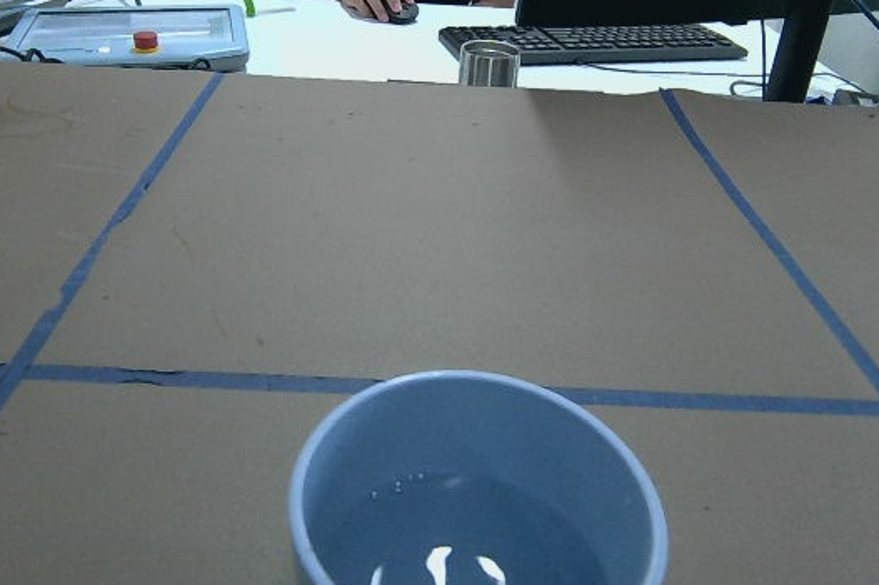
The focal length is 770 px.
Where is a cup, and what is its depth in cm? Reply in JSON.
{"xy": [459, 495], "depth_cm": 20.8}
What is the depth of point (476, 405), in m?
0.197
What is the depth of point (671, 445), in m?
0.322
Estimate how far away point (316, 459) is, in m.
0.176
